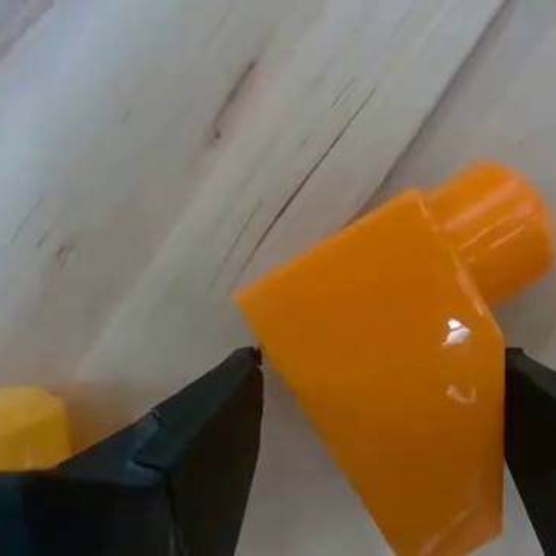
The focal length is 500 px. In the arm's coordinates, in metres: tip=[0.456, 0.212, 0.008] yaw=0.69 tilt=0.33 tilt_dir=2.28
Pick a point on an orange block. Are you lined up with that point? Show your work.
Orange block: pixel (399, 334)
Where the gripper would land: (379, 370)
Gap right in the picture ≈ 0.001 m
Gap up in the picture ≈ 0.011 m
Picture right, in the arm's axes = (cos(yaw), sin(yaw)) = (cos(0.69), sin(0.69)) = (0.771, 0.637)
Picture up, in the arm's axes = (-sin(yaw), cos(yaw)) = (-0.637, 0.771)
Move = gap right × picture right + gap up × picture up = 0.001 × (0.771, 0.637) + 0.011 × (-0.637, 0.771) = (-0.006, 0.009) m
New position = tip + move = (0.456, 0.212) + (-0.006, 0.009) = (0.450, 0.221) m
Length of the move = √((-0.006)² + 0.009²) = 0.011 m
Lined up (within 0.02 m)? 0.011 < 0.02, so yes
